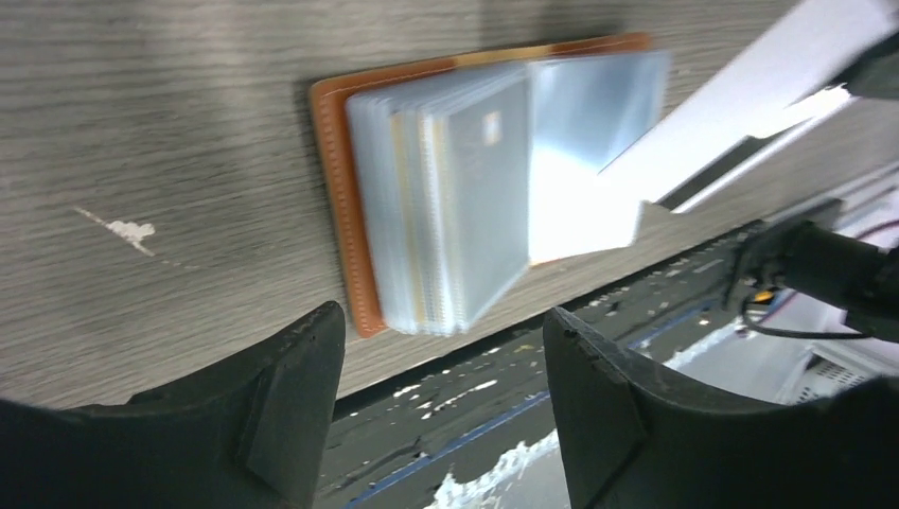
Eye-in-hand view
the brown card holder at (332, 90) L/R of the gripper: Left
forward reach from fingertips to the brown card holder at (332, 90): 51 millimetres
